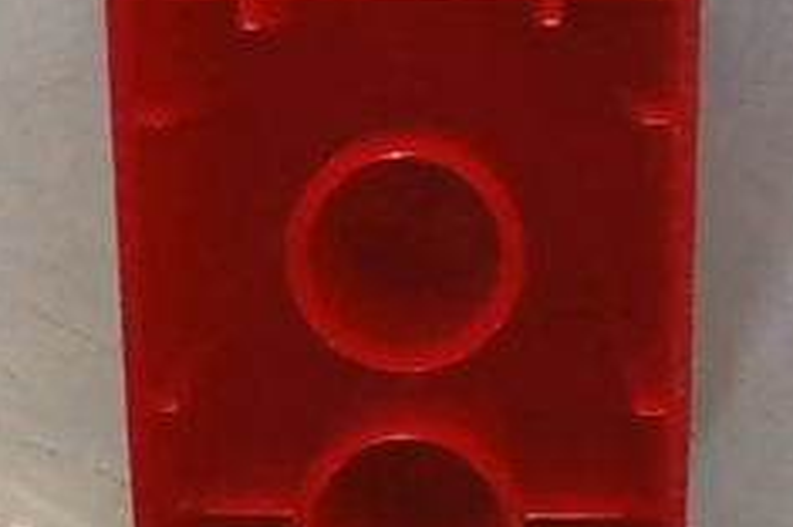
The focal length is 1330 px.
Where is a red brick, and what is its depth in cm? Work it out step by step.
Pixel: (413, 488)
Edges: (136, 493), (683, 493)
Span in pixels = 683 - 136 = 547 px
Real span ≈ 3.0 cm
Depth = focal length × real span / span in pixels = 1330 × 3.0 / 547 = 7.3 cm
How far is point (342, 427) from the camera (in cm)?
7.4
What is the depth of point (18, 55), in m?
0.096
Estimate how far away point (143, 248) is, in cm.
7.2
